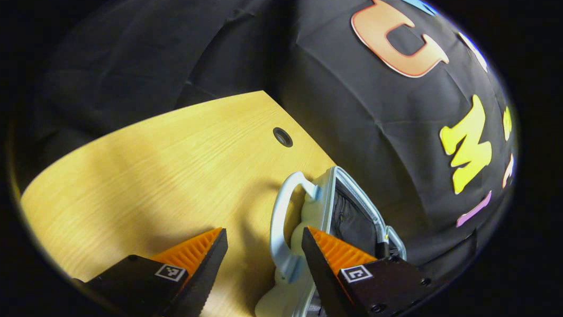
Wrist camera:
Taking depth into account, what's the distance between the point at (161, 230) and the point at (229, 45)?
=> 46 cm
Between the point at (156, 256) and the point at (326, 62), which is nearer the lens?
=> the point at (156, 256)
From this vantage point, how far off is the point at (229, 45)?
=> 33 cm
How much farther than the point at (161, 230) is the point at (265, 134) from the camera?
=> 19 cm
How far is the point at (166, 55) from where the picture was taken?
=> 25 cm
Depth estimate for the point at (261, 165), please.
=> 23 cm
